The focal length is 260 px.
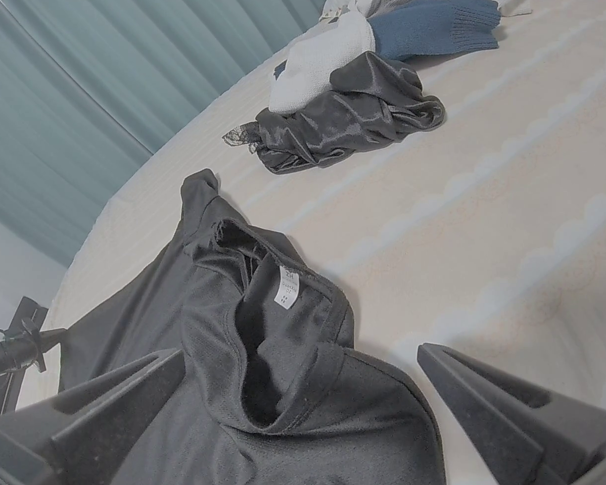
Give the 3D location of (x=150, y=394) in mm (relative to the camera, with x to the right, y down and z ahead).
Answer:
(-47, 49, 67)

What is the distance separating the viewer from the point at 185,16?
97.8 centimetres

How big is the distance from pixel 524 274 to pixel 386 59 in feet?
0.713

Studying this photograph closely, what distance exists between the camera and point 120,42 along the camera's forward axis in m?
0.969

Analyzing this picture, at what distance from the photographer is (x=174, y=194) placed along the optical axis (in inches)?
20.13

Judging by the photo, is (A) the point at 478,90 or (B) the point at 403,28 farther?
(B) the point at 403,28

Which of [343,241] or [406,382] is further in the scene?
[343,241]

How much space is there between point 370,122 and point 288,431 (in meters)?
0.240

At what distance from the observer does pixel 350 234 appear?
0.647 ft

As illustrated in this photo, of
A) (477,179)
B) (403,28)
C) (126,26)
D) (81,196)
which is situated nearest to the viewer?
(477,179)

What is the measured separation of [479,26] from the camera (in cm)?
20.8

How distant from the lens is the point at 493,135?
16.6 cm

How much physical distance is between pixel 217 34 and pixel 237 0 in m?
0.217

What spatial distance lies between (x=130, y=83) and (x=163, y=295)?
1551mm

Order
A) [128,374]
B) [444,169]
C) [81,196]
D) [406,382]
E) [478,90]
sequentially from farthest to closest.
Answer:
[81,196], [478,90], [444,169], [406,382], [128,374]

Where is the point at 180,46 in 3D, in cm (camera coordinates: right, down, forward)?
(-66.9, -106.6, 108.5)

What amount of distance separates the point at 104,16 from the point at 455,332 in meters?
1.848

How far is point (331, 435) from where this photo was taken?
114mm

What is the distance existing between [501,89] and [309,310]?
0.266 metres

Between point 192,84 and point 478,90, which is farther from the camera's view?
point 192,84

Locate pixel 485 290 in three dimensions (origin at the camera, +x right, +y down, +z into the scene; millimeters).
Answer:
(100, 27, 123)

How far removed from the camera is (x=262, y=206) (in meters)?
0.286

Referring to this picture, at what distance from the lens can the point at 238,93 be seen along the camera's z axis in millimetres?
804
